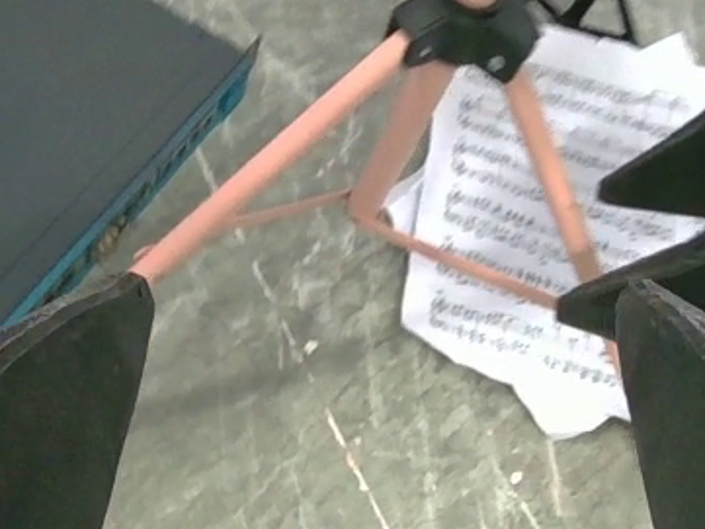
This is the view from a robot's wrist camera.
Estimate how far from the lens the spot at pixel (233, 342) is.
Around 49.5 cm
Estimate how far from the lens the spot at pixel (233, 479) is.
Around 46.2 cm
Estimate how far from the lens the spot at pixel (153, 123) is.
Around 49.5 cm
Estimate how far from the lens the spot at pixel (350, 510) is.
Around 47.0 cm
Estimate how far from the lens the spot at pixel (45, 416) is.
Around 11.1 cm
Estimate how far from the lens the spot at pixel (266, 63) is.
Around 58.9 cm
